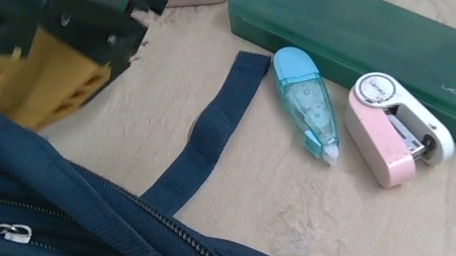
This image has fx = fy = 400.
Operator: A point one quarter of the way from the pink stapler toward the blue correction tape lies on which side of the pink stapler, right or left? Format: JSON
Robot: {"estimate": "left"}
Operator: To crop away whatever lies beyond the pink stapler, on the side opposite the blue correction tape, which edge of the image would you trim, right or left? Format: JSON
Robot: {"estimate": "right"}
